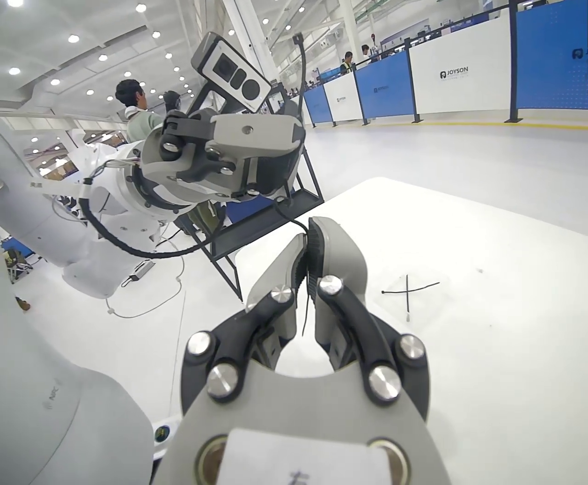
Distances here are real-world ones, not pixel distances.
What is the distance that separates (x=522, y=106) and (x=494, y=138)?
0.481 m

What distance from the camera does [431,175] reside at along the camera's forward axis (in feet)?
6.529

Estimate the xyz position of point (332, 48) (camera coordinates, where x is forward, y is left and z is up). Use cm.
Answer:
(476.8, -66.9, 420.7)

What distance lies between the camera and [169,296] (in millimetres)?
2061

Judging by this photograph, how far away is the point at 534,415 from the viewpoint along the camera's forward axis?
0.209 m

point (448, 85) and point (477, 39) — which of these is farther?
point (448, 85)

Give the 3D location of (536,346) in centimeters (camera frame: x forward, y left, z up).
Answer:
(25.8, -29.3, -13.9)

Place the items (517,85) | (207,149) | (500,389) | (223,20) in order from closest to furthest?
1. (207,149)
2. (500,389)
3. (517,85)
4. (223,20)

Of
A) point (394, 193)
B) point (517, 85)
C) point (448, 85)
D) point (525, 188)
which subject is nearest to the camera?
point (394, 193)

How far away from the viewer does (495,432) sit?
0.212 meters

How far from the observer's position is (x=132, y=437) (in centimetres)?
31.1

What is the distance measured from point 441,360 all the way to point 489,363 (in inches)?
2.10

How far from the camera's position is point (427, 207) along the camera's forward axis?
56.4 cm

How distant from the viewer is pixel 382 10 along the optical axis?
397.9 centimetres

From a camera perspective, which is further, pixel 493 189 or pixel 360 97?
pixel 360 97

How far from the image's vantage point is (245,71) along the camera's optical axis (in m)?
0.188

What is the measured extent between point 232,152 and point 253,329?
0.095 m

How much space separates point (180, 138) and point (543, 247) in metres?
0.543

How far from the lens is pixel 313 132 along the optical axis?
5545mm

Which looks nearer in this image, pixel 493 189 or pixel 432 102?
pixel 493 189

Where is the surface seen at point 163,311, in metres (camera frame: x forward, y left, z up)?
(1.908, 1.260, -0.692)

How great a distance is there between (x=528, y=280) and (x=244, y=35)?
17.737 feet

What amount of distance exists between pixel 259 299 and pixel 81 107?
7.722 metres
